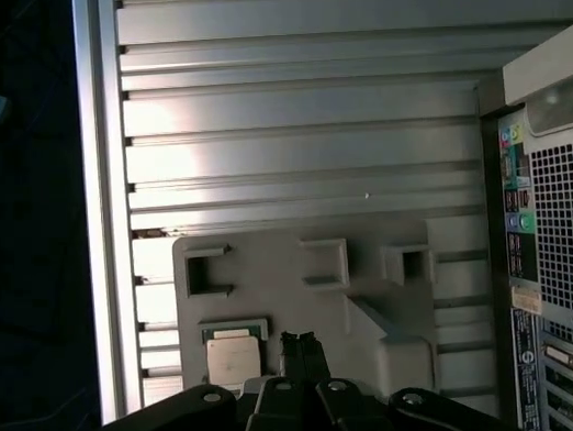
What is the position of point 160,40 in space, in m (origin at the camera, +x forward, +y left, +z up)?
(0.371, 0.109, 0.152)

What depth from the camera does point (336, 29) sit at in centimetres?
37.7

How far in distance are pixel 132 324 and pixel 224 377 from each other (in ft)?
0.30

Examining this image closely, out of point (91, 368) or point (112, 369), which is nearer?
point (112, 369)

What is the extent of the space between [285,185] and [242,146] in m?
0.05

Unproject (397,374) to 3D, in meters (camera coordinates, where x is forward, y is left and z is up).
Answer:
(0.233, -0.059, -0.084)

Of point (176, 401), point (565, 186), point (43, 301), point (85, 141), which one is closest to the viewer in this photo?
point (176, 401)

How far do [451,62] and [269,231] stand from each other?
21.8cm

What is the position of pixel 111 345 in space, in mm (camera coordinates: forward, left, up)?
(367, 149, -111)

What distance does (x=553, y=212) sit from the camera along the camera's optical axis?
306mm

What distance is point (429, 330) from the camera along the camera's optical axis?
0.38m

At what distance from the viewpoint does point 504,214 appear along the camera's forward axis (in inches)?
14.41

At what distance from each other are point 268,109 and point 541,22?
0.25 meters

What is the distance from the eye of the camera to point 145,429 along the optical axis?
9.4 centimetres

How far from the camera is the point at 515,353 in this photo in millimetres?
368

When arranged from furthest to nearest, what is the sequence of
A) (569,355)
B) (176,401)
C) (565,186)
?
(569,355), (565,186), (176,401)

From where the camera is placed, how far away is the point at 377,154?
1.244ft

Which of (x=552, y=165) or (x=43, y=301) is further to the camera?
(x=43, y=301)

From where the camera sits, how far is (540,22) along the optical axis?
384 millimetres

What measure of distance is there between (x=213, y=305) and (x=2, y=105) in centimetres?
113.6

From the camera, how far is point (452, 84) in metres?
0.38

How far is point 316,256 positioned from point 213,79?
0.18m

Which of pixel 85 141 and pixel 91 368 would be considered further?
pixel 91 368
